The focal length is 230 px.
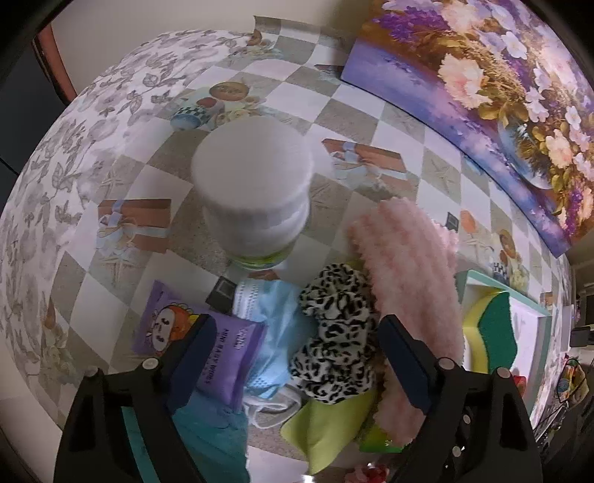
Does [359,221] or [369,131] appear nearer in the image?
[359,221]

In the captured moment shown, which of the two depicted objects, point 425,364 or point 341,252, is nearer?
point 425,364

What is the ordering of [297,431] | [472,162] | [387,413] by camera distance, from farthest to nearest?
[472,162]
[297,431]
[387,413]

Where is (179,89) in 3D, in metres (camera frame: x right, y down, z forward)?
(-0.155, -0.219, 0.213)

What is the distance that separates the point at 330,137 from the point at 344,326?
7.41 inches

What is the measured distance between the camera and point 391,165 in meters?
0.217

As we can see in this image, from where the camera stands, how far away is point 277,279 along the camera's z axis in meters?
0.174

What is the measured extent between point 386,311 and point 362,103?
25.7 centimetres

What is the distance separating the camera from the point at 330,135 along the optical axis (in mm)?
215

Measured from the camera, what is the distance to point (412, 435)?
95 mm

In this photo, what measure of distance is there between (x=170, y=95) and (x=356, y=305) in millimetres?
321

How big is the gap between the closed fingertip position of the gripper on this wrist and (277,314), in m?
0.022

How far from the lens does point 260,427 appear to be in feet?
0.471

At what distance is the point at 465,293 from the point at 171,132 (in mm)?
360

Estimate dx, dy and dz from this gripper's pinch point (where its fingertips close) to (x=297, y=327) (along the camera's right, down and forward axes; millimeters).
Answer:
(2, 13, 15)

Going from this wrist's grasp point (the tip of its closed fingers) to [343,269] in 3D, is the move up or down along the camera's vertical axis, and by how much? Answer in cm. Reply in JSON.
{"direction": "up", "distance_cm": 2.5}

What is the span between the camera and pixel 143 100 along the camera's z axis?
0.204 m

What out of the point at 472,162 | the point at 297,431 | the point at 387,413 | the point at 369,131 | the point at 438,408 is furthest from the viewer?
the point at 472,162

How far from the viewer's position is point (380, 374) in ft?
0.456

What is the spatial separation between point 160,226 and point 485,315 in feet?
1.023

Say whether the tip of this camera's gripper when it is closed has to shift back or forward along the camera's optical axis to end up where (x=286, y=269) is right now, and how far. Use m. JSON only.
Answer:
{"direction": "forward", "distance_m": 0.047}

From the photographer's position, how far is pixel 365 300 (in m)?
0.133

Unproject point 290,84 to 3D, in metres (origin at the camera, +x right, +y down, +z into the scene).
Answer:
(-0.007, -0.220, 0.232)

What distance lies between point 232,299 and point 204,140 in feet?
0.386

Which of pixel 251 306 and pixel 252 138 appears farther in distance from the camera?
pixel 251 306

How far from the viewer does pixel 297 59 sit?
253 mm

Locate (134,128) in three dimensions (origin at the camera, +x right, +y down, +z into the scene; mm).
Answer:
(-195, -153, 191)
